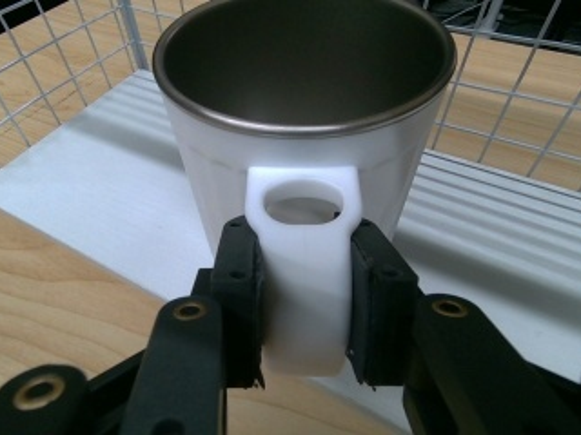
Q: Is the white mug at pixel column 307, row 136 in excess of 0.04m from the lens?
A: Yes
Q: In this picture, how far from the camera is the surface at column 100, row 153?
A: 0.242m
Q: If you measured straight from the white mug at pixel column 307, row 136 to the surface at column 100, row 153 with a ruler, what would you get?
A: 0.204m
Q: Give the 3D distance separating the surface at column 102, row 229 and the surface at column 578, row 71.
A: 0.367m
Q: What's the range from the camera to the surface at column 578, row 71?
A: 0.323m
Q: If you measured from the camera, would the surface at column 102, row 229 or the surface at column 102, row 28 be closer?
A: The surface at column 102, row 229
Q: Tell me if the surface at column 282, row 258 is nearer to the camera than 0.1m.
A: Yes
Q: Please tell me the depth of the surface at column 509, row 24 as seen from the camera.
A: 1.762m
